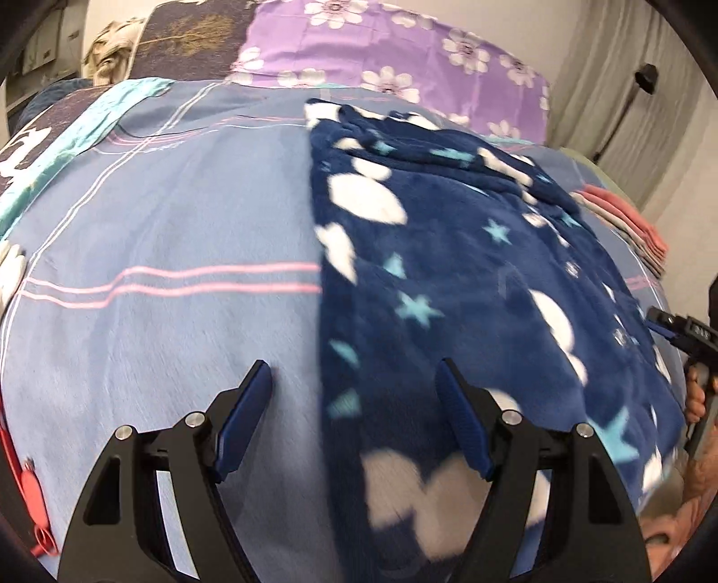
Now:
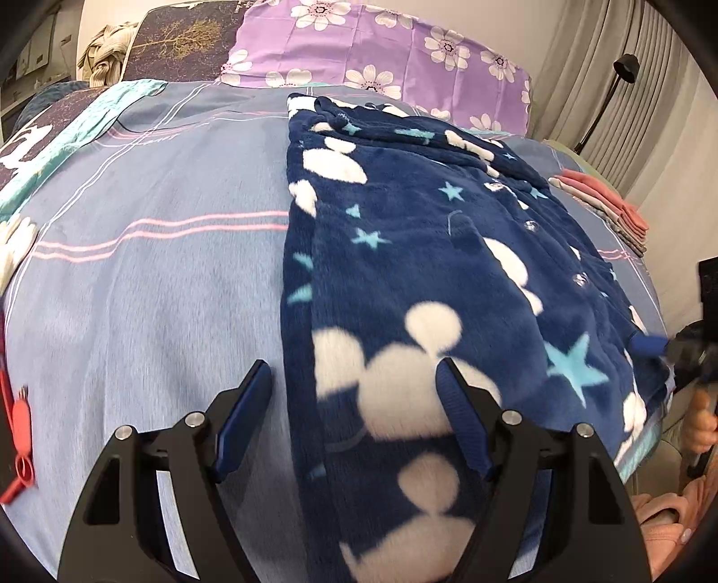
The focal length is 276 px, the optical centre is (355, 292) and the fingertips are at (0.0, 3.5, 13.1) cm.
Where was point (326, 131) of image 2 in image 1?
[353, 150]
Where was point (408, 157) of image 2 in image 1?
[447, 186]
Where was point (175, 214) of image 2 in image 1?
[178, 258]
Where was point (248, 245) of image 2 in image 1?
[271, 317]
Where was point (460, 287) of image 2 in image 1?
[515, 367]
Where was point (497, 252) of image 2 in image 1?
[545, 311]
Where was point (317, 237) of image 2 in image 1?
[358, 313]
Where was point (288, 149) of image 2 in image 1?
[312, 172]
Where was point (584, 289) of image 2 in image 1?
[624, 350]
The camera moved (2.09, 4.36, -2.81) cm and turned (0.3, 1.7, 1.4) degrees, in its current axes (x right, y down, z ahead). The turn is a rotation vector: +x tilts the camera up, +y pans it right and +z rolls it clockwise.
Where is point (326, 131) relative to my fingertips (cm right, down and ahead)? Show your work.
Match in image 1: (353, 150)
Lens distortion: too large to triangulate
Depth by eye: about 26.5 cm
Right of the camera: about -3.3 cm
Down from the camera: about -17.6 cm
Offset = (right, down, depth) - fingertips = (-3.3, -17.6, 26.5) - (0.0, 3.5, 13.1) = (-3.3, -21.1, 13.4) cm
Would closing now pinch that exact spot? no
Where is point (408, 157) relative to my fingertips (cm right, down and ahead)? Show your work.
Match in image 1: (447, 186)
Lens distortion: too large to triangulate
Depth by eye: about 26.3 cm
Right of the camera: about 5.5 cm
Down from the camera: about -14.2 cm
Offset = (right, down, depth) - fingertips = (5.5, -14.2, 26.3) - (0.0, 3.5, 13.1) = (5.5, -17.7, 13.2) cm
Would closing now pinch that exact spot? no
